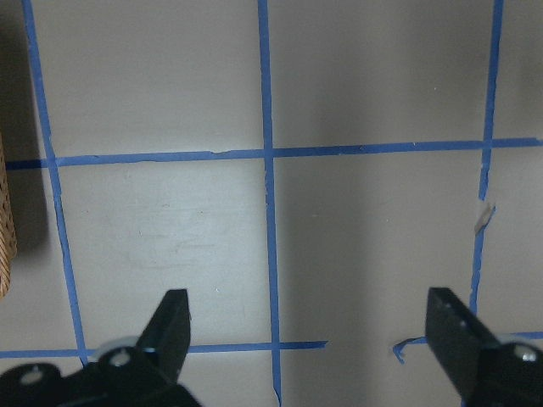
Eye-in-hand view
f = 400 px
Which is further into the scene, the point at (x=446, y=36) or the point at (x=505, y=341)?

the point at (x=505, y=341)

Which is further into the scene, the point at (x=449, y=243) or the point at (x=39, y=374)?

the point at (x=449, y=243)

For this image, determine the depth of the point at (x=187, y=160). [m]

0.434m

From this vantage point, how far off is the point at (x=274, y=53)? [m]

0.410m

